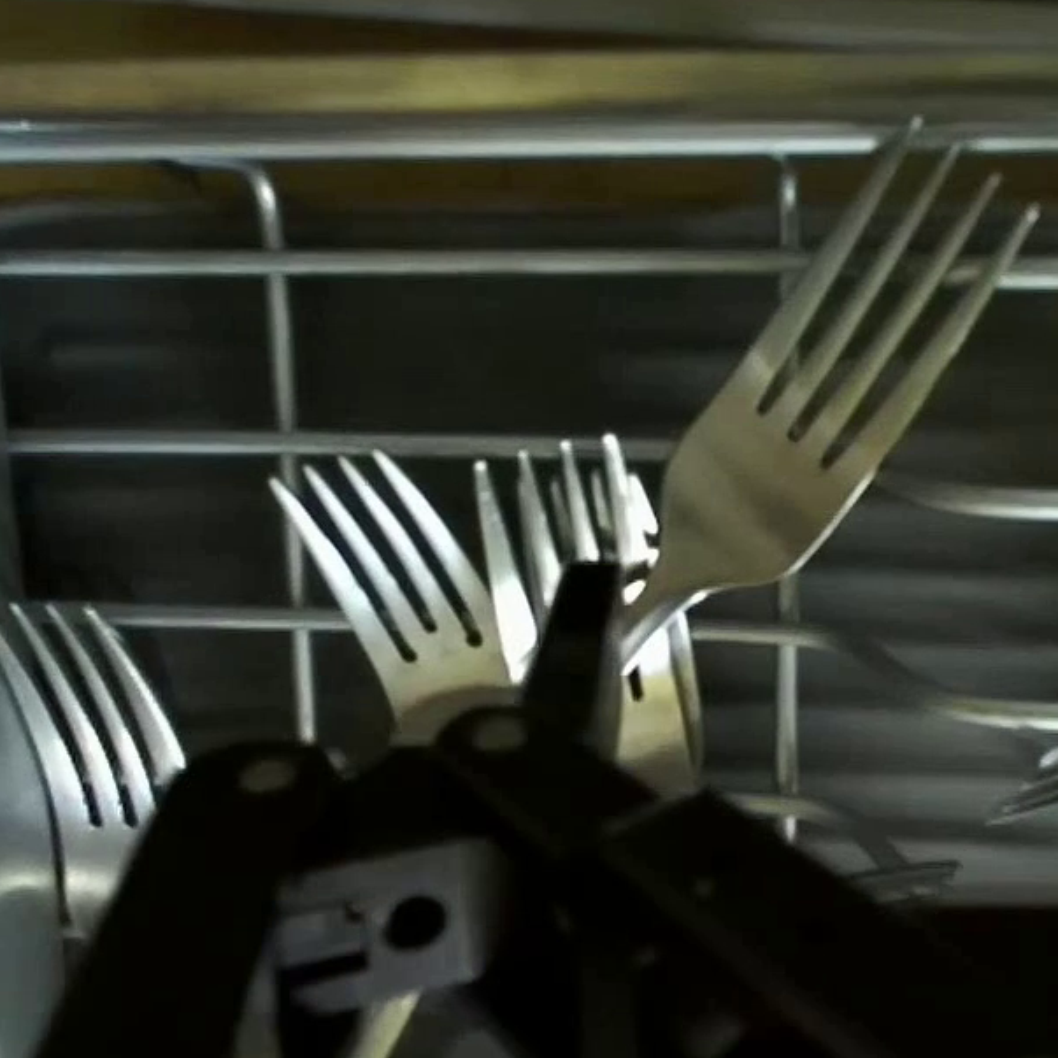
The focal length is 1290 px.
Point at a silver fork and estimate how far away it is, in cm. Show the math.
Position in the image: (792, 436)
Edges: (739, 364), (880, 463)
Size in the image = sqrt((880 - 739)^2 + (463 - 364)^2) = 172 px
Physical size: about 2.6 cm
Depth = focal length * physical size / size in the image = 1290 * 2.6 / 172 = 19.5 cm
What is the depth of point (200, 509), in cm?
23.2
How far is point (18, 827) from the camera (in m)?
0.21
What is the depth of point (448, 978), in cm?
11.7
